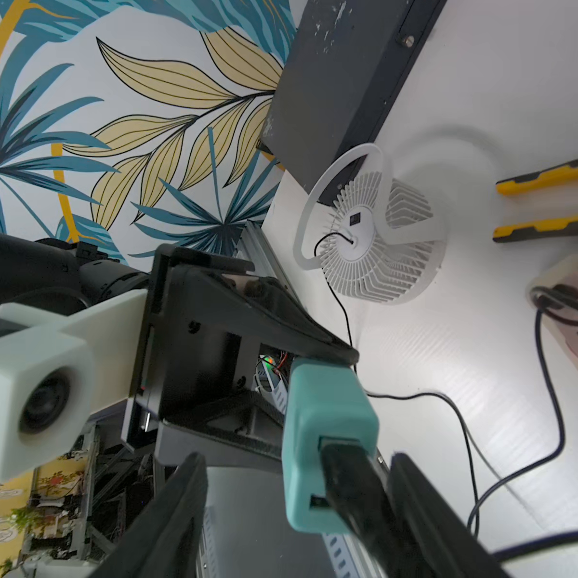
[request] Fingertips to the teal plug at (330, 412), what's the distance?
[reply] 1.8 cm
